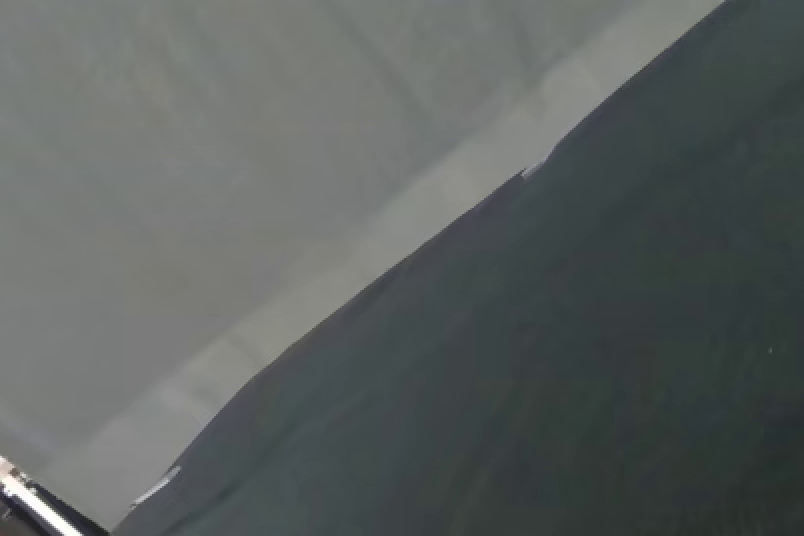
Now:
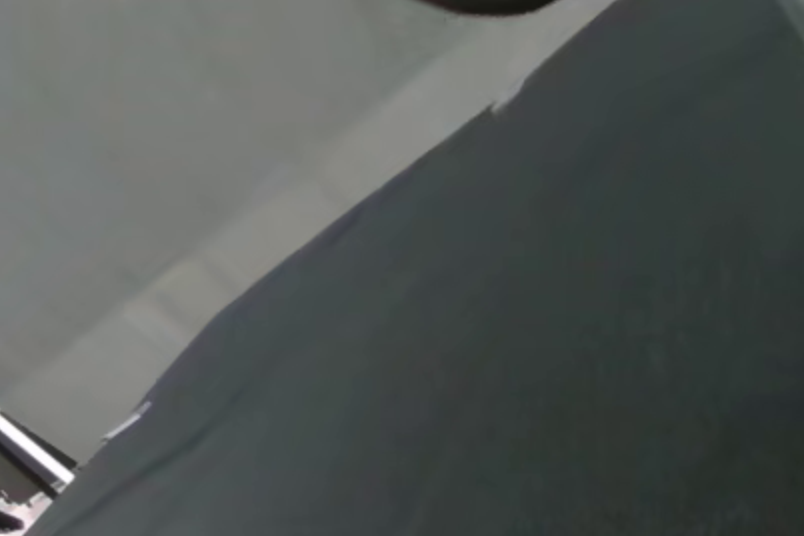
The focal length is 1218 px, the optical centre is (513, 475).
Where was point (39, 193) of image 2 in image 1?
[78, 274]
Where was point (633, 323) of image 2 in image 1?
[667, 350]
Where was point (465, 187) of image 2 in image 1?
[495, 245]
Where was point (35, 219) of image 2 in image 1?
[73, 299]
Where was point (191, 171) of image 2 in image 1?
[226, 252]
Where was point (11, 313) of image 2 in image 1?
[47, 392]
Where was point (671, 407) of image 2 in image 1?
[708, 425]
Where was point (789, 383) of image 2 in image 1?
out of view
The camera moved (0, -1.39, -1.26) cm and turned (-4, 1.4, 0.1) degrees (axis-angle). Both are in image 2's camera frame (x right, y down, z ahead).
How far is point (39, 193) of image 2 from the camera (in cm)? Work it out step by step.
Same point in image 1: (78, 274)
Lens distortion: small
Without the rotation = (78, 274) rotated by (4, -1.4, -0.1) degrees = (37, 184)
Shift in y = 184 - 193 = -9 px, too small to triangulate
Depth by eye ~ 200.6 cm
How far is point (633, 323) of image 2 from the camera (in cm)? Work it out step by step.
Same point in image 1: (667, 350)
Lens distortion: small
Without the rotation = (667, 350) rotated by (4, -1.4, -0.1) degrees = (638, 264)
Shift in y = 264 - 323 = -59 px
Pixels from centre = 264 - 475 = -211 px
Depth = (focal length * move down - pixels from centre * move ahead) / shift = (1218 * (-1.39) - (-211) * (-1.26)) / (-59) = (-1693.02 - 265.86) / (-59) = -1958.88 / (-59) = 33.2 cm
